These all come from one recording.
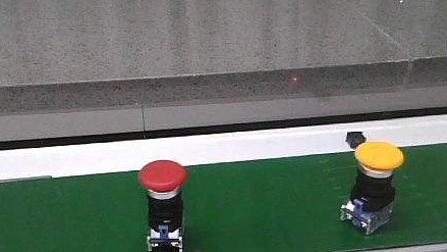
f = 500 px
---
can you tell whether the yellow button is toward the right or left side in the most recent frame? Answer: right
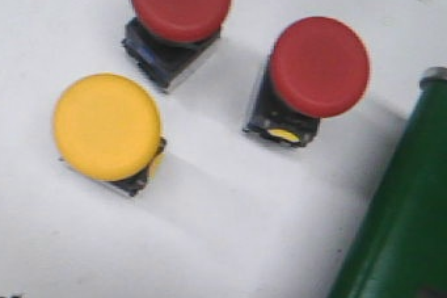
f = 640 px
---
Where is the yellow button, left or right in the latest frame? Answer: left
